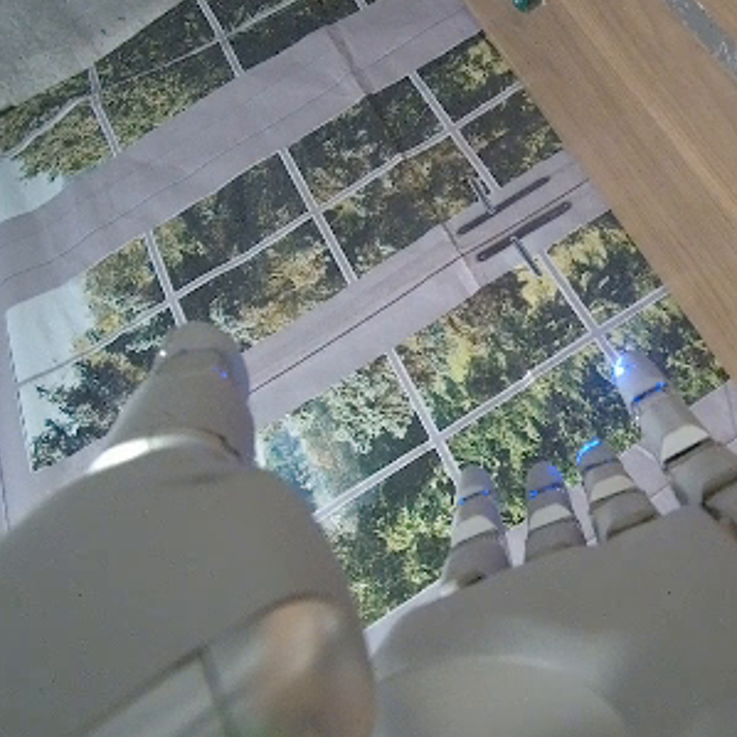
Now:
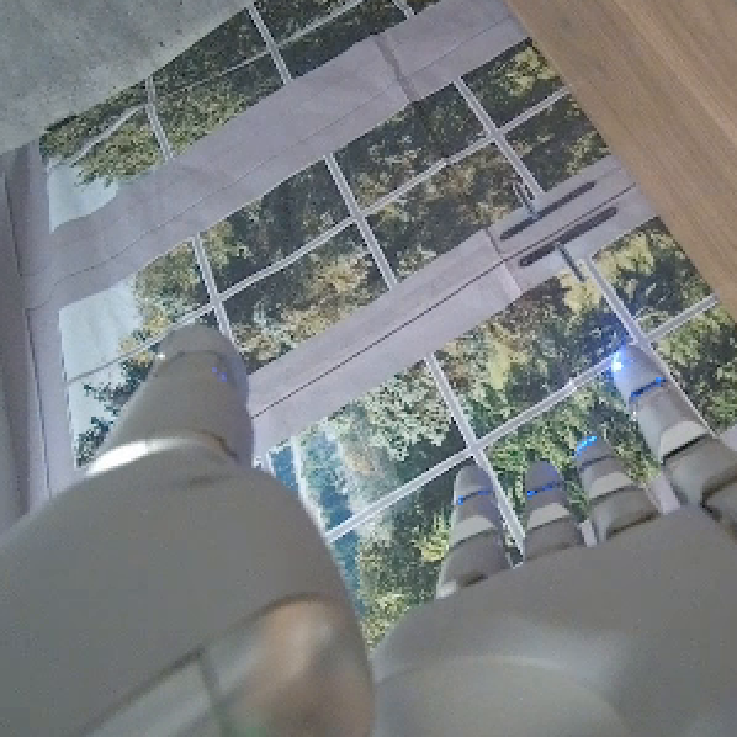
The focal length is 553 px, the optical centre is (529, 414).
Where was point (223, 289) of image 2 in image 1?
[178, 287]
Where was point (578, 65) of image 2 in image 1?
[529, 61]
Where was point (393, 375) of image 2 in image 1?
[354, 371]
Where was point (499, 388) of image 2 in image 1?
[459, 380]
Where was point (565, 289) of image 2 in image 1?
[522, 283]
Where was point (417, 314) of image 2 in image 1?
[377, 309]
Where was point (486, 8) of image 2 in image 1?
[439, 0]
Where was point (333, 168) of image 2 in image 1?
[288, 163]
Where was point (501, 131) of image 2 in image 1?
[457, 126]
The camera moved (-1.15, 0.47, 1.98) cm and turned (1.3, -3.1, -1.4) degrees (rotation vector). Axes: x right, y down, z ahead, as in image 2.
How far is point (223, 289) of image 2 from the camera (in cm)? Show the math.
Match in image 1: (178, 287)
Lens distortion: small, but non-square pixels can throw off triangulation
Depth by eye: about 68.1 cm
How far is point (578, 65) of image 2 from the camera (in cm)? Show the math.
Match in image 1: (529, 61)
Lens distortion: small, but non-square pixels can throw off triangulation
Depth by eye: about 63.3 cm
